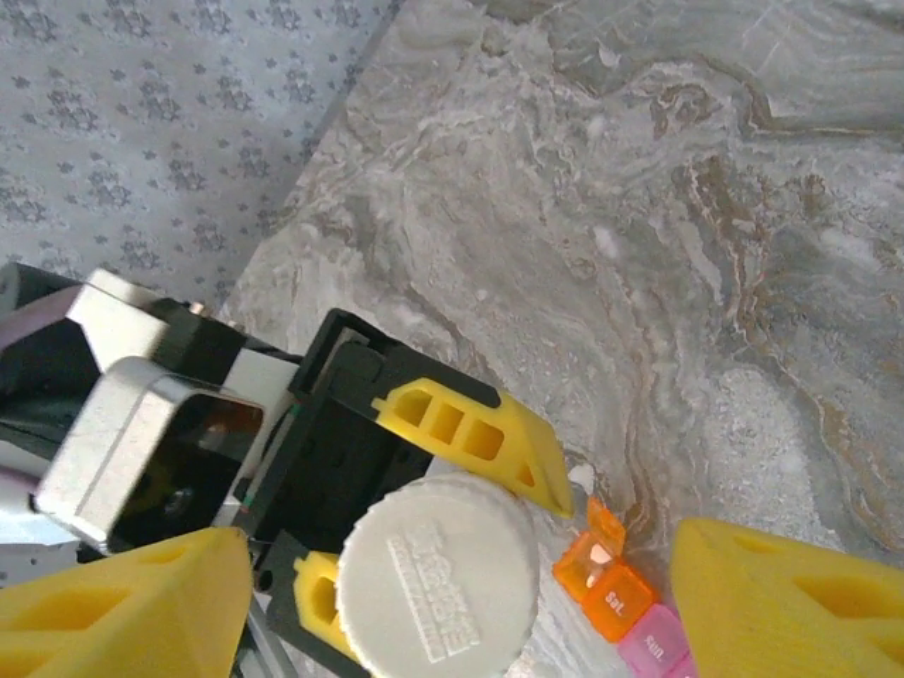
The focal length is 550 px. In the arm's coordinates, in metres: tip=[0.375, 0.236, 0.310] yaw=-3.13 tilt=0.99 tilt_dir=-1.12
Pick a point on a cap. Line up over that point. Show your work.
Cap: at (438, 585)
Going straight down, the gripper lands at: (512, 552)
Error right in the picture ≈ -0.014 m
Error up in the picture ≈ -0.006 m
Picture right, in the arm's axes = (cos(yaw), sin(yaw)) = (cos(-3.13), sin(-3.13)) = (-1.000, -0.012)
Picture up, in the arm's axes = (-sin(yaw), cos(yaw)) = (0.012, -1.000)
Move = error right * picture right + error up * picture up = -0.014 * (-1.000, -0.012) + (-0.006) * (0.012, -1.000) = (0.014, 0.006) m
Goal = tip + move = (0.375, 0.236) + (0.014, 0.006) = (0.389, 0.242) m
Length of the move = sqrt(0.014^2 + 0.006^2) = 0.015 m
Lined up before the move (within 0.02 m)? 0.015 < 0.02, so yes
